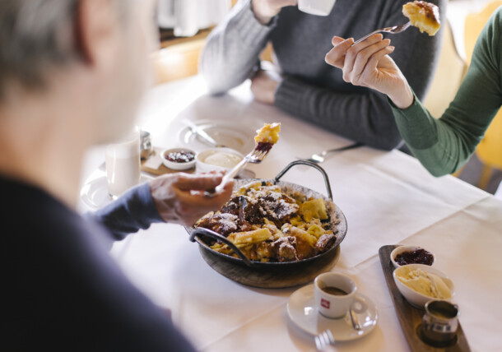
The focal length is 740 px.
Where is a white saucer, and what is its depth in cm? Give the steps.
Pixel: (321, 323)
Endpoints: (287, 308), (374, 326)
Size in pixels = sqrt((374 - 287)^2 + (326 - 308)^2) = 89 px
True size: about 12.7 cm
Distance = focal length * true size / size in pixels = 740 * 12.7 / 89 = 105.6 cm
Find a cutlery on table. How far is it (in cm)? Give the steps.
Pixel: (325, 153)
Endpoints: (298, 158), (363, 144)
Size in pixels = sqrt((363 - 298)^2 + (158 - 144)^2) = 66 px
True size: about 13.3 cm
Distance = focal length * true size / size in pixels = 740 * 13.3 / 66 = 149.1 cm
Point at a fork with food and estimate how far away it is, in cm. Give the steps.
Pixel: (255, 154)
Endpoints: (211, 195), (280, 123)
Size in pixels = sqrt((280 - 211)^2 + (195 - 123)^2) = 100 px
True size: about 16.8 cm
Distance = focal length * true size / size in pixels = 740 * 16.8 / 100 = 124.3 cm
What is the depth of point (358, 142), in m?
1.566
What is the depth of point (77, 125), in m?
0.784
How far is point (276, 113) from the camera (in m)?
1.695
